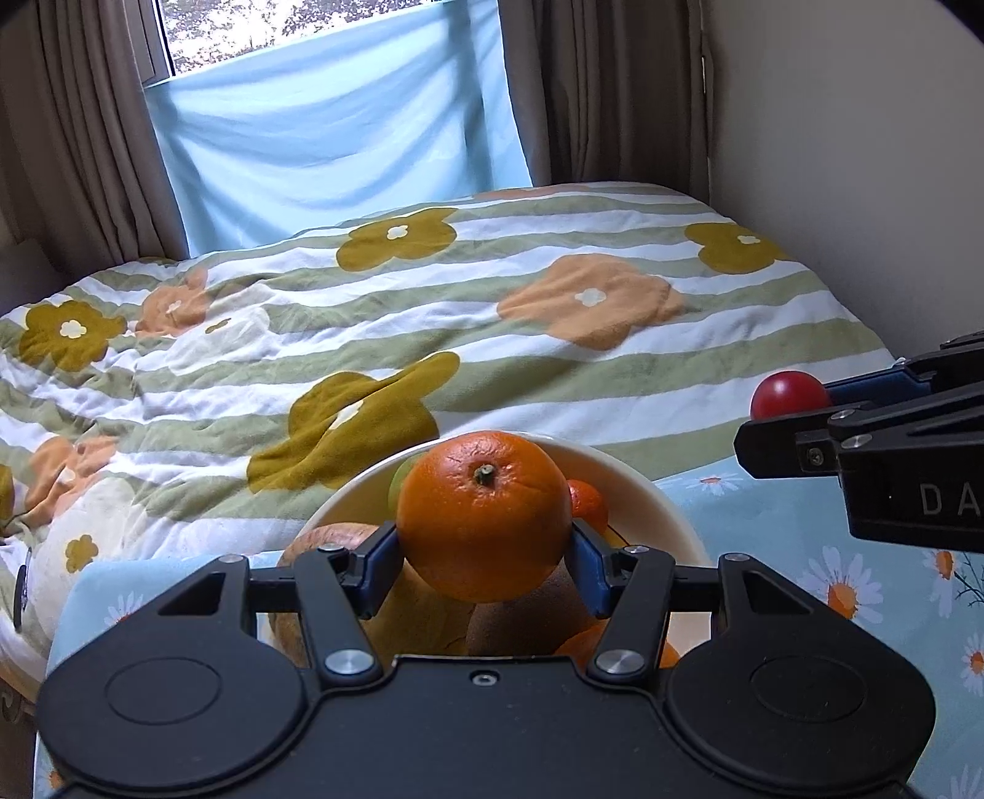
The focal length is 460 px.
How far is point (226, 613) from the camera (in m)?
0.070
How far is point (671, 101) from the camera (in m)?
0.991
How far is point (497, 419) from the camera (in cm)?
54.1
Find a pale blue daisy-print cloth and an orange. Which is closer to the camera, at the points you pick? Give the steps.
Pale blue daisy-print cloth: at (831, 567), depth ≈ 19.0 cm
Orange: at (483, 509), depth ≈ 12.2 cm
Depths: 12.2 < 19.0
Closer: orange
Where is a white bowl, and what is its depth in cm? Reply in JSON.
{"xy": [640, 511], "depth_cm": 20.7}
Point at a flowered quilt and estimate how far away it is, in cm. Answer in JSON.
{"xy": [189, 409], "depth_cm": 66.1}
